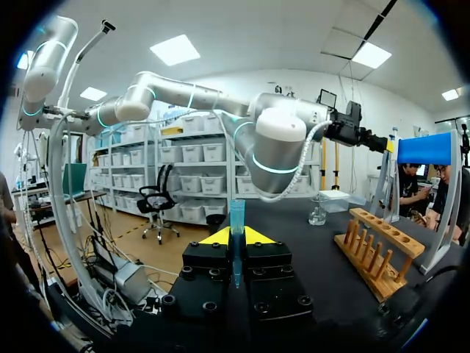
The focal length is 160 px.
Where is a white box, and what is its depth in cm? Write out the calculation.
Location: (214, 151)
Edges: (203, 152), (225, 152)
Size in the image = 225 - 203 = 22 px
Actual size ≈ 29.0 cm
Distance from the camera = focal length × actual size / size in the image = 160 × 29.0 / 22 = 210.9 cm
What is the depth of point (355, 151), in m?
2.124
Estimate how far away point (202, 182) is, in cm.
197.2
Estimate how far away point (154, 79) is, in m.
0.426
